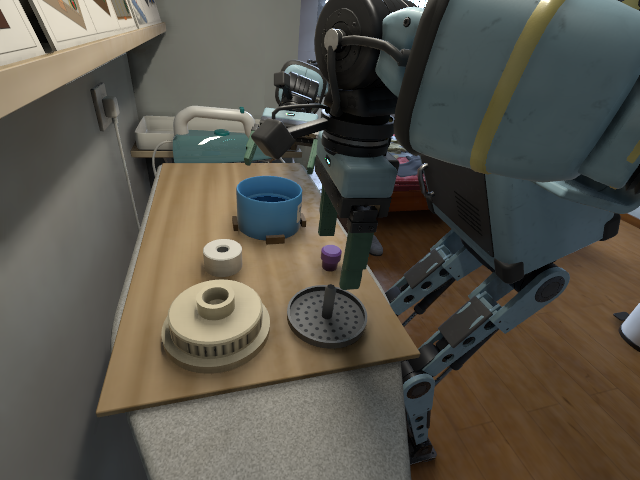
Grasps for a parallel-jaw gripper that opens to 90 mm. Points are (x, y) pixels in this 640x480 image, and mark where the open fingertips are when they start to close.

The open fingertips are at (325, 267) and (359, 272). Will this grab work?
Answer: No

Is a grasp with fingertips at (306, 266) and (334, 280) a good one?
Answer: No

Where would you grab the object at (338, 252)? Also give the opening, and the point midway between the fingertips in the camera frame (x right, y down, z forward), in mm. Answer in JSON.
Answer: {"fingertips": [[312, 261], [346, 266]], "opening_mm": 53, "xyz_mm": [15, 38, 542]}

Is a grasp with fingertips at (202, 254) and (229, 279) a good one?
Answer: Yes

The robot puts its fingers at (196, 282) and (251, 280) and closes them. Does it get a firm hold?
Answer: No

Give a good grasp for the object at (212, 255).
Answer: [[197, 264], [248, 261]]

